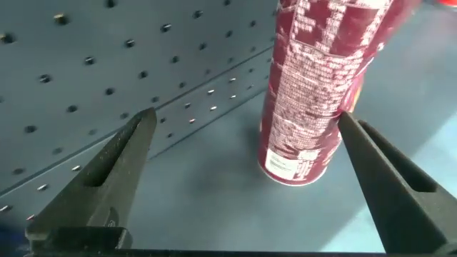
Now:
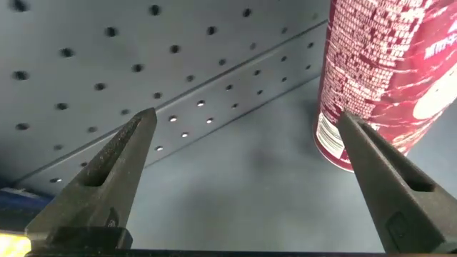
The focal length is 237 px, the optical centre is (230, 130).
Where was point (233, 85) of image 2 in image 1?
[190, 104]
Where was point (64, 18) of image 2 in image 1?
[48, 49]
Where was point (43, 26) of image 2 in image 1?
[27, 54]
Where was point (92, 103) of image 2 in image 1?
[62, 125]
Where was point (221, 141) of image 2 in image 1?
[180, 155]
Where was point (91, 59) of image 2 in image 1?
[67, 84]
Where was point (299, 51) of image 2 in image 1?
[242, 75]
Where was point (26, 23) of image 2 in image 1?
[11, 52]
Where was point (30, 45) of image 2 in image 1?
[10, 71]
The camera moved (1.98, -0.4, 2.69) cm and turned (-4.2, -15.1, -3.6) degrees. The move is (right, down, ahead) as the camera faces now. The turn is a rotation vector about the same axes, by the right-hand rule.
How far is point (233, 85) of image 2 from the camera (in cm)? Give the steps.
Same point in image 1: (190, 104)
Lens distortion: small
With the camera's turn undone = (190, 104) rotated by (4.2, 15.1, 3.6) degrees = (255, 86)
Parallax in x = 255 - 233 = 22 px
Pixels from centre = 255 - 230 = 25 px
Depth = (focal length * move right - pixels from centre * move ahead) / parallax = (237 * 1.98 - 25 * 2.69) / 22 = (469.26 - 67.25) / 22 = 402.01 / 22 = 18.3 cm
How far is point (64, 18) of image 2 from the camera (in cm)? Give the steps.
Same point in image 1: (48, 49)
Lens distortion: small
With the camera's turn undone = (48, 49) rotated by (4.2, 15.1, 3.6) degrees = (134, 34)
Parallax in x = 134 - 64 = 70 px
Pixels from centre = 134 - 230 = -96 px
Depth = (focal length * move right - pixels from centre * move ahead) / parallax = (237 * 1.98 - (-96) * 2.69) / 70 = (469.26 - (-258.24)) / 70 = 727.5 / 70 = 10.4 cm
